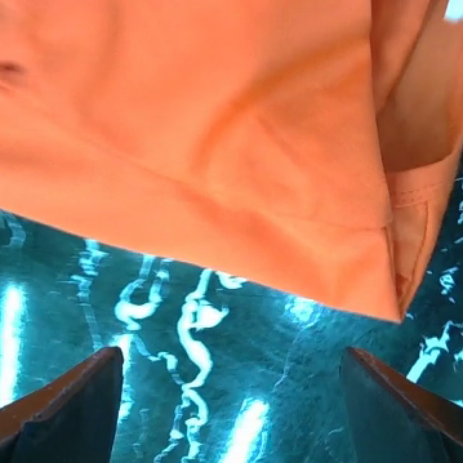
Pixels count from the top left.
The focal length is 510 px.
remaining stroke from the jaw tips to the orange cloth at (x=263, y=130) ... 4.2 in.
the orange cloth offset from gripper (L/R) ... 0.5 in right.
